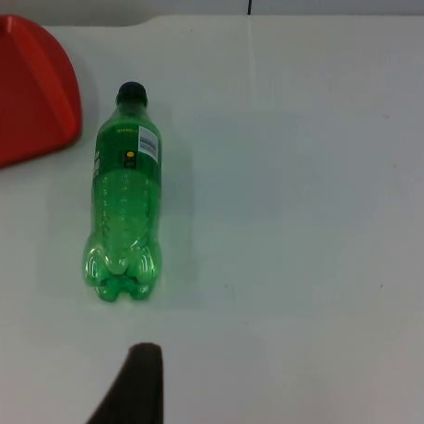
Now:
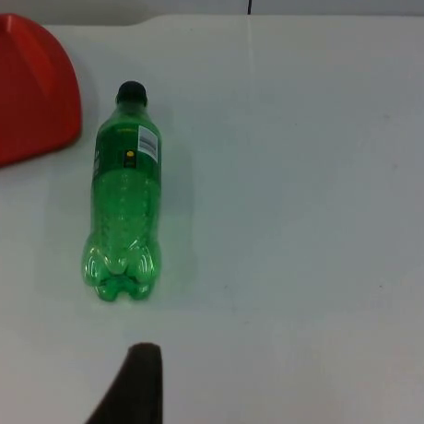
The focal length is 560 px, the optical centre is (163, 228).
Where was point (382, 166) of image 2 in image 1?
[382, 166]
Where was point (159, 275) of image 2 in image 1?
[160, 275]
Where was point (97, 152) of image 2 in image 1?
[97, 153]
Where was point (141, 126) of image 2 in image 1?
[141, 127]
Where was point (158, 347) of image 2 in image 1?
[158, 347]
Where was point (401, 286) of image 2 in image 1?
[401, 285]
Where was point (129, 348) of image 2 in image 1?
[130, 348]
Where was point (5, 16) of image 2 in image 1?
[6, 17]
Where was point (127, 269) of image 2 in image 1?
[128, 269]
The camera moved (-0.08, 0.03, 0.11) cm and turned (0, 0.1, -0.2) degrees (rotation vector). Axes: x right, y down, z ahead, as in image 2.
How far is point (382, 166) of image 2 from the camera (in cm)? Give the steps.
Same point in image 1: (382, 166)
Lens distortion: small
Without the rotation = (382, 166) rotated by (0, -0.1, 0.2) degrees = (381, 167)
Disparity in x = 381 - 382 = -1 px, too small to triangulate
Depth by eye ~ 55.0 cm
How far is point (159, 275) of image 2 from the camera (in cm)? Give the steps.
Same point in image 1: (160, 275)
Lens distortion: small
Without the rotation = (160, 275) rotated by (0, -0.1, 0.2) degrees = (159, 275)
Disparity in x = 159 - 159 = 0 px, too small to triangulate
Depth by eye ~ 47.2 cm
